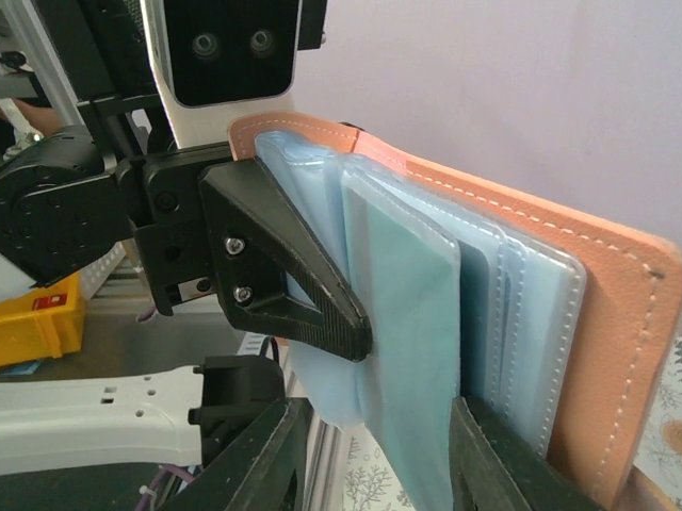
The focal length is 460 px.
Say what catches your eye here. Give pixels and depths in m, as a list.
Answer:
- holder (623, 309): 0.062 m
- teal credit card (405, 309): 0.103 m
- yellow bin (16, 325): 0.601 m

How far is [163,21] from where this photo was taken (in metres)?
0.135

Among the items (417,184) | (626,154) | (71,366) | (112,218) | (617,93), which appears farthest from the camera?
(71,366)

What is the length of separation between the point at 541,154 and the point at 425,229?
496 millimetres

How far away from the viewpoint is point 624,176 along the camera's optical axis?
0.517 meters

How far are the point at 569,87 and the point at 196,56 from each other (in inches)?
17.94

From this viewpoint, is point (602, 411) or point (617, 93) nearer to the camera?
point (602, 411)

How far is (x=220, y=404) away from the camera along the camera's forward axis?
354 millimetres

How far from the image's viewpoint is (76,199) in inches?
9.09

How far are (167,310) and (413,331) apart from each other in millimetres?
123

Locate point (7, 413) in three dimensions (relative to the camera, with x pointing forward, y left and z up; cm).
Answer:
(33.2, 23.1, -11.0)

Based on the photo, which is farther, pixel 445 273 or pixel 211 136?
pixel 211 136

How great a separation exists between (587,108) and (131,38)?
1.510 feet

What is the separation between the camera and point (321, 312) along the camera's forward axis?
0.148 m

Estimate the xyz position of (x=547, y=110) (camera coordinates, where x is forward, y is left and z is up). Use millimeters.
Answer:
(491, -229, 161)

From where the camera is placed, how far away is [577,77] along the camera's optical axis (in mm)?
467

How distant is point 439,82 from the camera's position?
0.495m

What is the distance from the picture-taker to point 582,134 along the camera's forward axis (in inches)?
19.66
